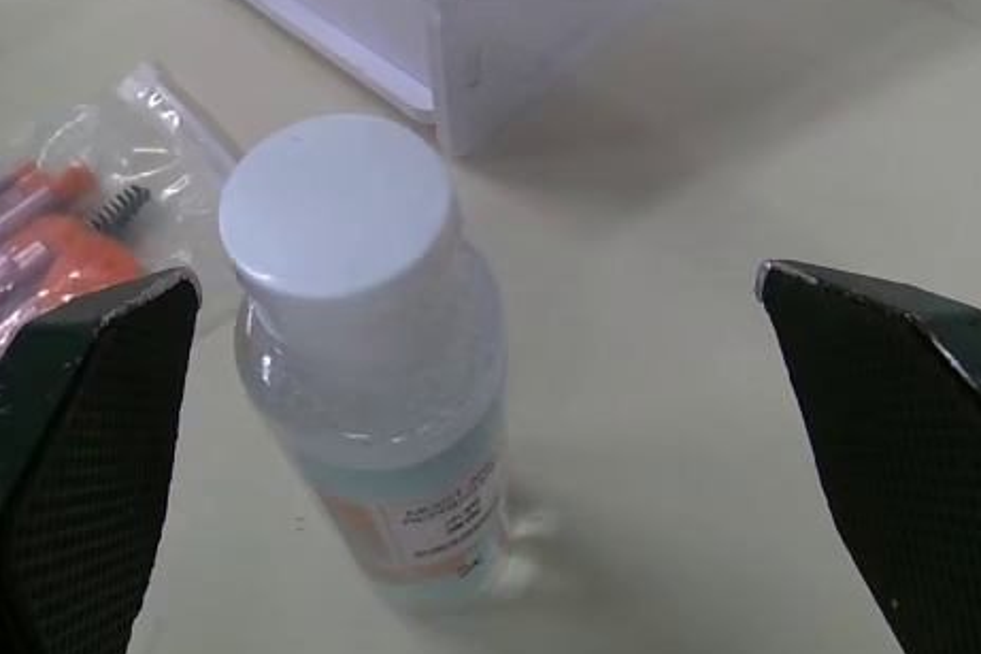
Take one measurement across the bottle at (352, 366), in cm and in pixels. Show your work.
Actual span ≈ 3.1 cm
Opposite edges: (244, 380), (503, 347)
Apparent span = sqrt((503 - 244)^2 + (380 - 347)^2) = 261 px
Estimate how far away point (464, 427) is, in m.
0.099
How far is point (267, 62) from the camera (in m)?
0.237
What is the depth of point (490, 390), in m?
0.100
